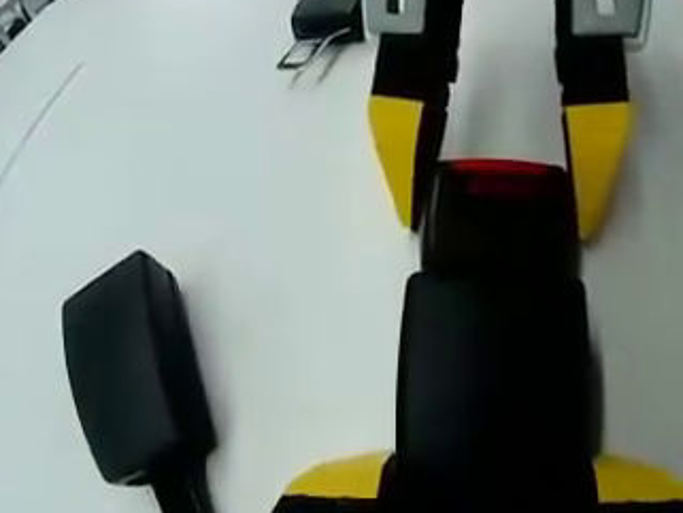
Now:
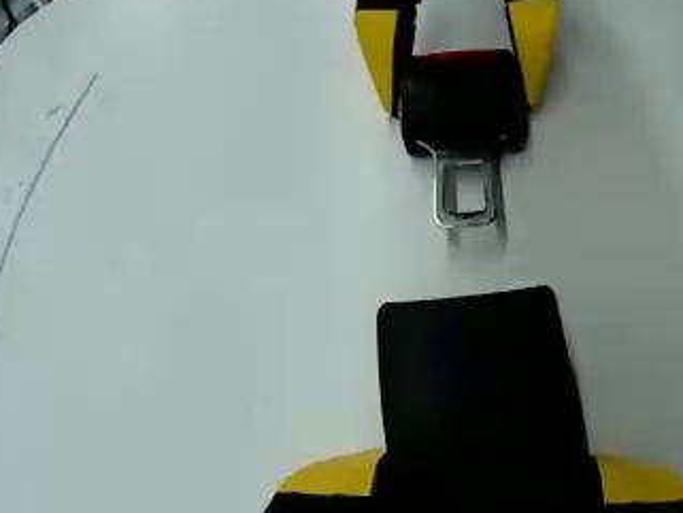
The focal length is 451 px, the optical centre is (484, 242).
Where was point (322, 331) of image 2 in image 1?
[131, 239]
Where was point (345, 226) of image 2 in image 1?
[172, 169]
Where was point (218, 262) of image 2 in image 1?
[98, 191]
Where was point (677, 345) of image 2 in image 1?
[358, 285]
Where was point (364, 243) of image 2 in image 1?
[177, 181]
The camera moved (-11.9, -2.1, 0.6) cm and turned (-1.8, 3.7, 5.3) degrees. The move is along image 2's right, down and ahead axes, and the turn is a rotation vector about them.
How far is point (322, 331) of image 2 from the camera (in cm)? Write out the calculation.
Match in image 1: (131, 239)
Lens distortion: too large to triangulate
Depth by eye ≈ 14.6 cm
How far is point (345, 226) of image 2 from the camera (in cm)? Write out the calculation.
Match in image 1: (172, 169)
Lens distortion: too large to triangulate
Depth by eye ≈ 16.8 cm
